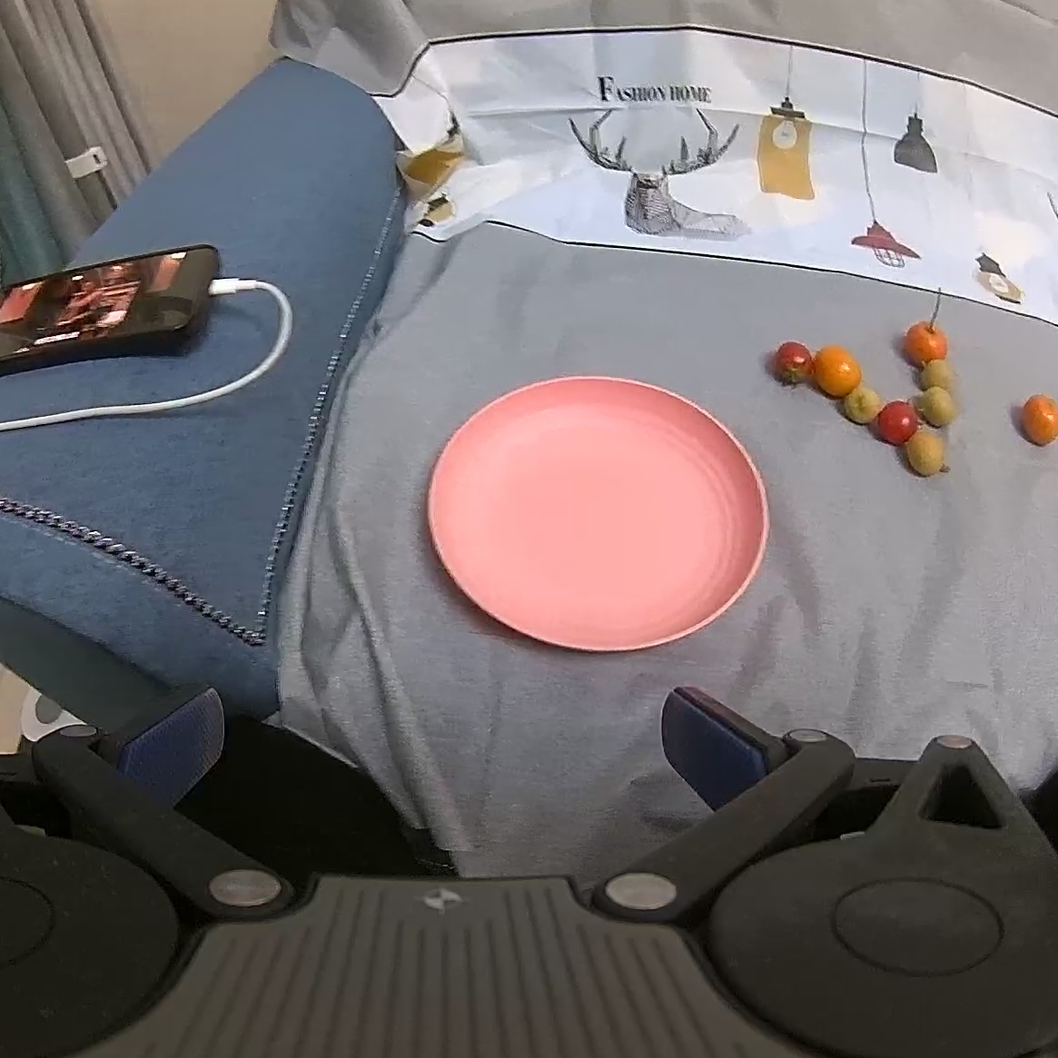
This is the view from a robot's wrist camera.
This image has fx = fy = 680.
relative to the pink plate at x=603, y=517, is the red tomato at x=896, y=422 left or right in the picture?
right
Which way along the image's horizontal axis does the large orange at x=835, y=370 need to go to meet the pink plate at x=603, y=517? Reply with left or right.
left
Looking at this image, is the pink plate at x=603, y=517 narrow enough for a gripper whose fingers open to 46cm? (Y/N)
Y
